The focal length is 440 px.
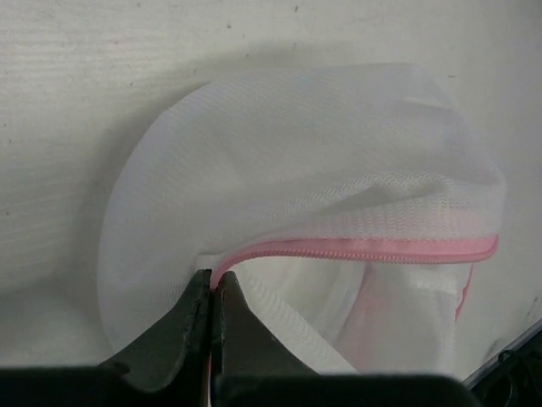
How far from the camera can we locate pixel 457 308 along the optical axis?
0.382 m

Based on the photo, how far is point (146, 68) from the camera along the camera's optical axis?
177mm

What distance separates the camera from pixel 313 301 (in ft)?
0.838

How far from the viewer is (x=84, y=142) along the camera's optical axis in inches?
6.49

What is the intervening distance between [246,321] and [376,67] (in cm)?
20.7

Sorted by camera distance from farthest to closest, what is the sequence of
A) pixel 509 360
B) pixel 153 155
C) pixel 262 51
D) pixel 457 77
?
1. pixel 509 360
2. pixel 457 77
3. pixel 262 51
4. pixel 153 155

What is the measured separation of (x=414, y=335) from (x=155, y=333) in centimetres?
23.6

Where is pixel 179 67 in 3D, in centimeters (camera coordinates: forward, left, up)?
(18.7, 4.0, 5.9)

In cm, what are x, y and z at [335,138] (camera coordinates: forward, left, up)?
(22.9, -3.3, 3.4)

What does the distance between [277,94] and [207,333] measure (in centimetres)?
14.7

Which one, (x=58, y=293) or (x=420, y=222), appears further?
(x=420, y=222)

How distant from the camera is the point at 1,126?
0.146 metres

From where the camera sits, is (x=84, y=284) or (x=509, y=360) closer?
(x=84, y=284)

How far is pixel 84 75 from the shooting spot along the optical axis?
0.162 meters

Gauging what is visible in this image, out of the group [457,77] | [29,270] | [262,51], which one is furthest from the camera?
[457,77]

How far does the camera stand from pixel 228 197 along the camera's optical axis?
0.202 metres

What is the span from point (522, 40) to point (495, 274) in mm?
212

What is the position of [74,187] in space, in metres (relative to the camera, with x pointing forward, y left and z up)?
(0.165, 0.077, 0.006)

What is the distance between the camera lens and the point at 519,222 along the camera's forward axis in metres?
0.437

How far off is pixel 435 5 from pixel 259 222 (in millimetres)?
211

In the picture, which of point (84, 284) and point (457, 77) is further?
point (457, 77)

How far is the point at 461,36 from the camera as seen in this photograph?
326 millimetres
